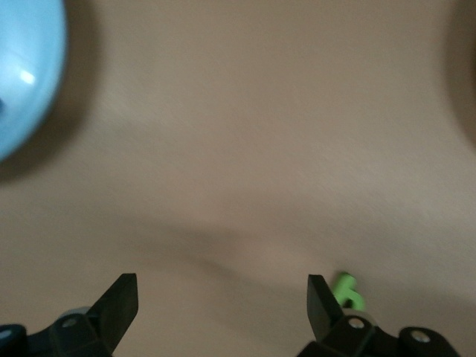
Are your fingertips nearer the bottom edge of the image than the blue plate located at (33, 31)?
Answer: yes
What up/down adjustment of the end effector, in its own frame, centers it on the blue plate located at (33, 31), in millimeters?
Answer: up: 160 mm
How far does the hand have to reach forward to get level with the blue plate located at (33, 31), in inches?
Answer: 1.6 in
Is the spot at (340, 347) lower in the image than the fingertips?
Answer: yes
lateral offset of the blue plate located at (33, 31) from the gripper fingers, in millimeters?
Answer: left: 128 mm
